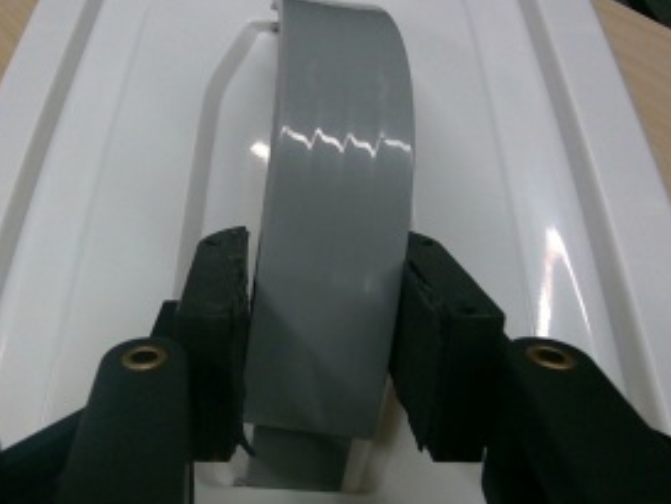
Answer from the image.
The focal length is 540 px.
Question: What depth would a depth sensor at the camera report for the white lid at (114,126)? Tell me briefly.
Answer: Approximately 0.144 m.

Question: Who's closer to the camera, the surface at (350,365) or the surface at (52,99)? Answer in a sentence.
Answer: The surface at (350,365) is nearer the lens.

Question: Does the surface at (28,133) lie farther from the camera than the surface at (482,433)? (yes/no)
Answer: Yes

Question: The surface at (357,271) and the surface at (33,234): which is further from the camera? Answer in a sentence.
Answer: The surface at (33,234) lies farther out.

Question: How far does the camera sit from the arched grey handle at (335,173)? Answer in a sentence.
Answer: Its depth is about 0.082 m.

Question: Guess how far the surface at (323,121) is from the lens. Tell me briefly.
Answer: 0.084 m or so.

